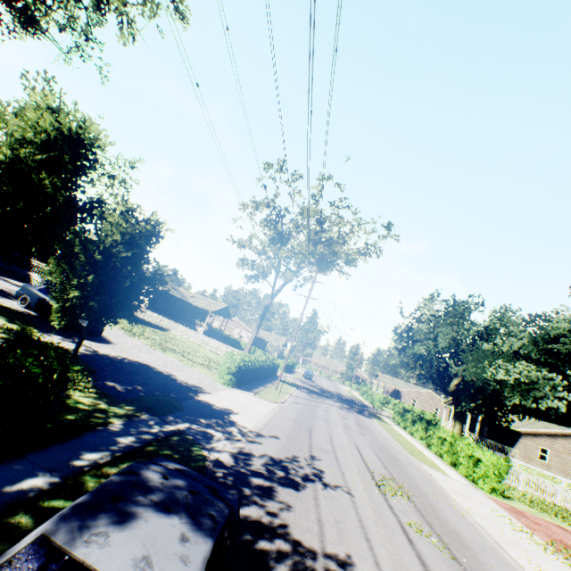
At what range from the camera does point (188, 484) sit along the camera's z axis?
11.7ft

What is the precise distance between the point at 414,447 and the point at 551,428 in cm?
2621

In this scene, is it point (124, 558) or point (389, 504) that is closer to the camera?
point (124, 558)

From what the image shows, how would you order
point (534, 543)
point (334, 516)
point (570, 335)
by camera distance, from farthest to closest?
point (570, 335) → point (534, 543) → point (334, 516)

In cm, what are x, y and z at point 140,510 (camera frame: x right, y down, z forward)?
(-141, 219, 278)

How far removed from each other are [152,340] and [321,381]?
5004cm

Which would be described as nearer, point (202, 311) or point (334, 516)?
point (334, 516)

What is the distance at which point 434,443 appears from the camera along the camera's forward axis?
23.9 metres

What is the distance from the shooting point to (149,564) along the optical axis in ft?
7.63

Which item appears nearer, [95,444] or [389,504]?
[95,444]

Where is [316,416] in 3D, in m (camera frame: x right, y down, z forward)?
(2.23, 9.49, 20.72)

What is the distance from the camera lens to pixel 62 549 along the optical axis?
7.25 feet

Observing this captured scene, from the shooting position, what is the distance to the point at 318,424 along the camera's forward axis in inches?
719

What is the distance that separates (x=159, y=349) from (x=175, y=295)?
24964 millimetres

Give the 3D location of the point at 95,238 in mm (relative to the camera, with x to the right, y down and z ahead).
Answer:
(-17118, -4209, 25656)

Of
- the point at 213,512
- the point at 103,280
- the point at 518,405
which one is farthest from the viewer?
the point at 518,405

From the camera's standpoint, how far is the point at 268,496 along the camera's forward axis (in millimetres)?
7309

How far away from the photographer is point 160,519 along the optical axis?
2.78 m

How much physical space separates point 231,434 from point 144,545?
8.86m

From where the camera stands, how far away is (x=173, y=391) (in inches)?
525

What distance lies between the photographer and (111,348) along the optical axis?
15.5 m

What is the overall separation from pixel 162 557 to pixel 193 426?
832 centimetres

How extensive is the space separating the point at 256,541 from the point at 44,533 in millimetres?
4658
